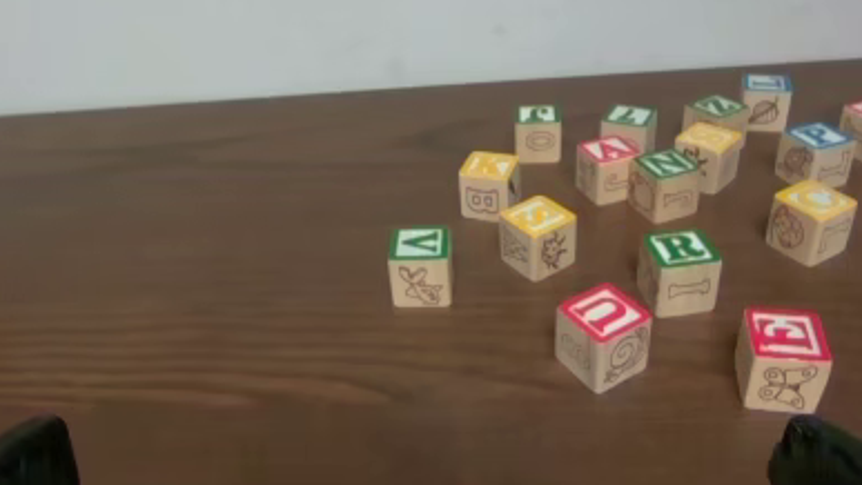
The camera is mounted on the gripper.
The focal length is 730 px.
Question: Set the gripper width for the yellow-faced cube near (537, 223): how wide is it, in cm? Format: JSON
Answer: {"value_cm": 3.8}

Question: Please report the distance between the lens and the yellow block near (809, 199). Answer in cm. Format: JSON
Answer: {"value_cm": 37.3}

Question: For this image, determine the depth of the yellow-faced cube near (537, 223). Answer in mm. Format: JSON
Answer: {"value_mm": 377}

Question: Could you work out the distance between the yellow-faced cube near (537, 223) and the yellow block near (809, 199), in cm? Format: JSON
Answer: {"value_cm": 14.1}

